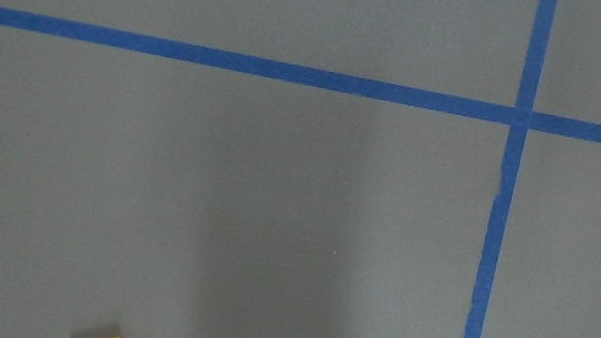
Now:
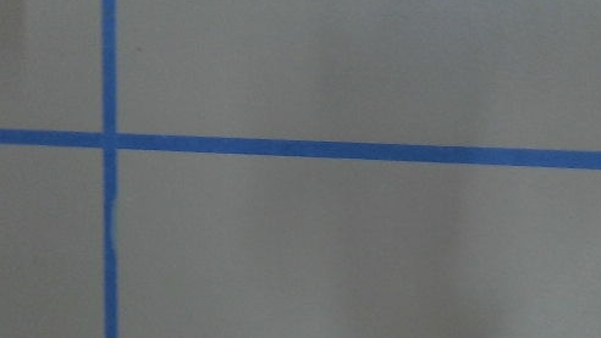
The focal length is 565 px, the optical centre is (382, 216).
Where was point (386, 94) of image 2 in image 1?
out of view
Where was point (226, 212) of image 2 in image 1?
out of view
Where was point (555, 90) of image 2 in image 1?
[302, 4]
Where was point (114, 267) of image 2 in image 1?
out of view
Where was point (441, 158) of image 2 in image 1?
[184, 54]
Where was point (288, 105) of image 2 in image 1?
out of view
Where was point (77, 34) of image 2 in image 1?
out of view
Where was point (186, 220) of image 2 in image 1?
out of view
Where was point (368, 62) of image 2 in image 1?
out of view
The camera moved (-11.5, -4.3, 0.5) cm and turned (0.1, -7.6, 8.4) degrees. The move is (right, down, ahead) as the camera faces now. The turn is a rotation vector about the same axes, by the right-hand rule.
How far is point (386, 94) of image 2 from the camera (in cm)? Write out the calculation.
Match in image 1: out of view, so can't triangulate
Estimated depth: about 33.0 cm
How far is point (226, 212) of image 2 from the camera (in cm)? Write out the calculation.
Match in image 1: out of view, so can't triangulate
Estimated depth: about 35.1 cm
